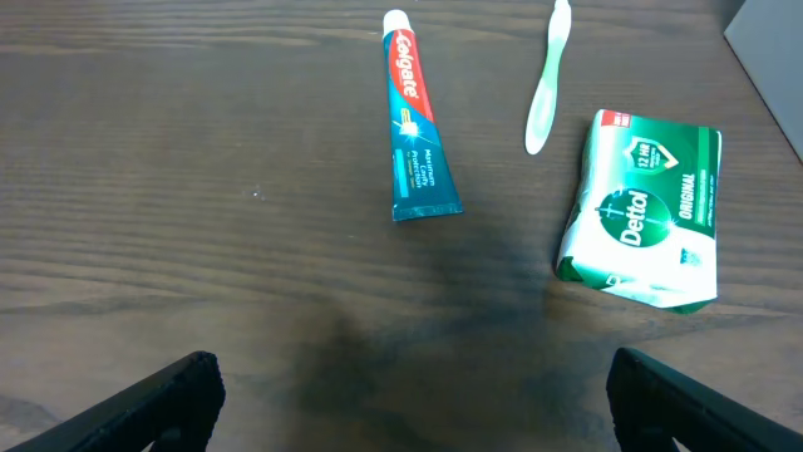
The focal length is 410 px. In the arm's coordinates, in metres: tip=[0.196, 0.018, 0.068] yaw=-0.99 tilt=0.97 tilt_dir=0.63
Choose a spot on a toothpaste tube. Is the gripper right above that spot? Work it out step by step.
Toothpaste tube: pixel (424, 193)
Going straight down, the gripper lands at: (416, 406)
Offset right in the picture ≈ 0.006 m
Offset up in the picture ≈ 0.097 m
Picture right, in the arm's axes = (cos(yaw), sin(yaw)) = (cos(-0.99), sin(-0.99)) = (0.549, -0.836)
Picture up, in the arm's axes = (-sin(yaw), cos(yaw)) = (0.836, 0.549)
Move = offset right × picture right + offset up × picture up = 0.006 × (0.549, -0.836) + 0.097 × (0.836, 0.549) = (0.084, 0.048) m
Goal = tip + move = (0.196, 0.018) + (0.084, 0.048) = (0.280, 0.066) m
Length of the move = √(0.084² + 0.048²) = 0.097 m
Lined up (within 0.02 m)? 0.097 ≥ 0.02, so no
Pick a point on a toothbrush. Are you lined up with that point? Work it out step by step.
Toothbrush: pixel (542, 108)
Going straight down, the gripper lands at: (416, 406)
Offset right in the picture ≈ 0.073 m
Offset up in the picture ≈ 0.151 m
Picture right, in the arm's axes = (cos(yaw), sin(yaw)) = (cos(-0.99), sin(-0.99)) = (0.549, -0.836)
Picture up, in the arm's axes = (-sin(yaw), cos(yaw)) = (0.836, 0.549)
Move = offset right × picture right + offset up × picture up = 0.073 × (0.549, -0.836) + 0.151 × (0.836, 0.549) = (0.166, 0.022) m
Goal = tip + move = (0.196, 0.018) + (0.166, 0.022) = (0.362, 0.040) m
Length of the move = √(0.166² + 0.022²) = 0.167 m
Lined up (within 0.02 m)? 0.167 ≥ 0.02, so no
